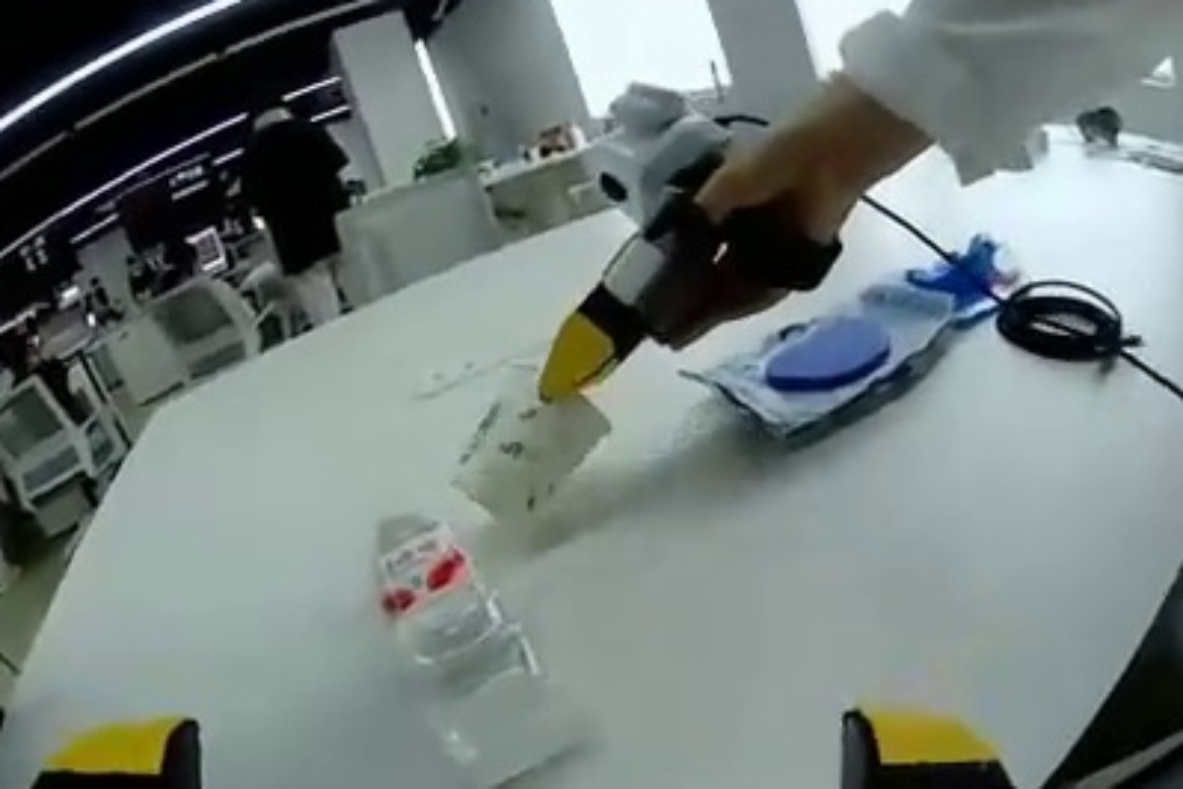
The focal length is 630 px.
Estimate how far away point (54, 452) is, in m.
2.338
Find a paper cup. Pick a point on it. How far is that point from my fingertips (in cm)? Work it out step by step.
Where the fingertips would meet: pixel (508, 688), depth ≈ 12.4 cm
Paper cup: pixel (523, 452), depth ≈ 35.2 cm
Forward = object depth − fingertip depth = 35.2 − 12.4 = 22.8 cm
Right of the fingertips ≈ 0.4 cm
Down from the fingertips ≈ -4.7 cm
Distance = √(forward² + right² + down²) = √(22.8² + 0.4² + (-4.7)²) = 23.3 cm
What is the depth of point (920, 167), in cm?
90.0
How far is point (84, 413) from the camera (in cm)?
258.9
